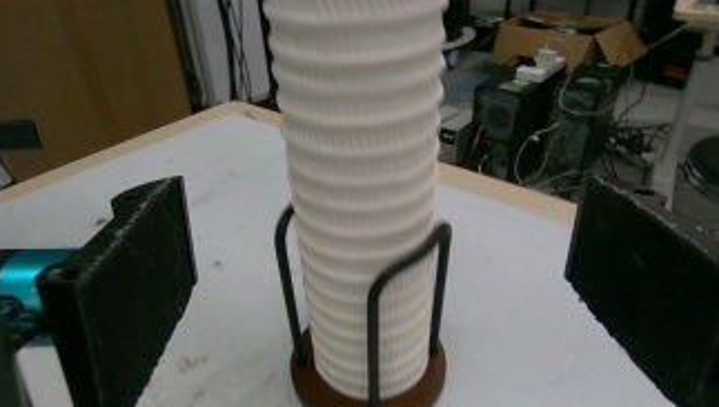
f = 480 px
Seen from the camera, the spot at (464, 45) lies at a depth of 320.1 cm.
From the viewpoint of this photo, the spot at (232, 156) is 63.4 cm away.
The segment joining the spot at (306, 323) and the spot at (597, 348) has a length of 21.2 cm.
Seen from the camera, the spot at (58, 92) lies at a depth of 172.7 cm.
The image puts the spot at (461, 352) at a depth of 34.2 cm.
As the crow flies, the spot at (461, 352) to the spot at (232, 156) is 41.4 cm.
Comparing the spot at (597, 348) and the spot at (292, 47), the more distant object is the spot at (597, 348).
